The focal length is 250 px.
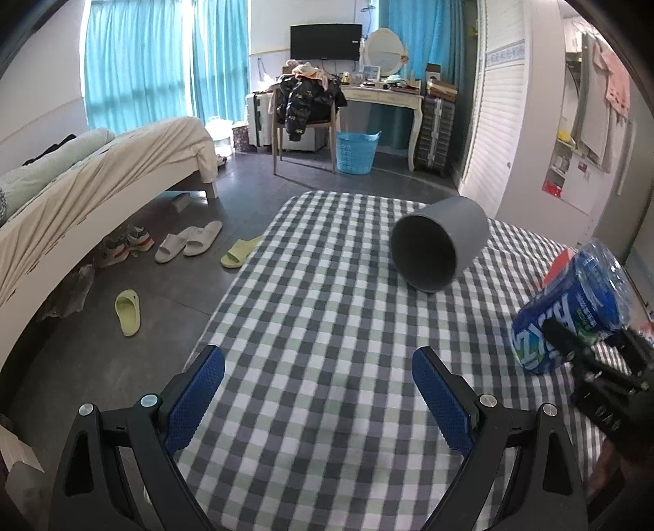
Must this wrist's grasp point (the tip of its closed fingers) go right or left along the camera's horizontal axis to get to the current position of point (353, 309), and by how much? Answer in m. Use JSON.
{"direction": "right", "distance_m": 0.029}

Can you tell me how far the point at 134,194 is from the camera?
2.994ft

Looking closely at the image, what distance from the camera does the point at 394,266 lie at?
239 mm

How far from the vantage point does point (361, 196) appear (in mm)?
349

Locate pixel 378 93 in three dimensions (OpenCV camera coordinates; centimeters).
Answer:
(50.3, -154.0, 162.1)

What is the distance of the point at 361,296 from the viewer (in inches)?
8.28

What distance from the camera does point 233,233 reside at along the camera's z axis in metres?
1.21

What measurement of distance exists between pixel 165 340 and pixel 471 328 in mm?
884

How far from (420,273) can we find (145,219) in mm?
1736

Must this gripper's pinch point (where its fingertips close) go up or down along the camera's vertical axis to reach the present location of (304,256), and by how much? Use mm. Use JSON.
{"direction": "up", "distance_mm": 58}

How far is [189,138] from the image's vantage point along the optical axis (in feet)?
3.60

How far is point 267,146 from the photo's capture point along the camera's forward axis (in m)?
2.34

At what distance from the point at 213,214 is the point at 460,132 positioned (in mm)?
2106

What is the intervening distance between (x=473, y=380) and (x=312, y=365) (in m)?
0.12

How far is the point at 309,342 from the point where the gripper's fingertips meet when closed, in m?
0.05

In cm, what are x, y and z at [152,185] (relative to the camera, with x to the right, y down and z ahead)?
(-82.8, -47.1, 99.7)

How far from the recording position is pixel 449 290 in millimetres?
217

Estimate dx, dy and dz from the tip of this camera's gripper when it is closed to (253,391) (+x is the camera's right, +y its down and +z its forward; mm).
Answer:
(-41, 37, 18)

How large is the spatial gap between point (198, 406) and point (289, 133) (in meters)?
1.68

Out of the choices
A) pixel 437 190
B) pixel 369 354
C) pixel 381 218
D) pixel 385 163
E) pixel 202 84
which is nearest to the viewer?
pixel 369 354

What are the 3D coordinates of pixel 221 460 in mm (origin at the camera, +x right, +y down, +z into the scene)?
(-57, 107, 113)

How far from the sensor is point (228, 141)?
7.542 feet

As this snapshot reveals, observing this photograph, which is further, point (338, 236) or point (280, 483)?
point (338, 236)

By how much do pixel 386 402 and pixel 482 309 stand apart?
0.13m

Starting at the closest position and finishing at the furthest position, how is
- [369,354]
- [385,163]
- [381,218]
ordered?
[369,354] < [381,218] < [385,163]

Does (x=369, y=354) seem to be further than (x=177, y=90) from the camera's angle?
No
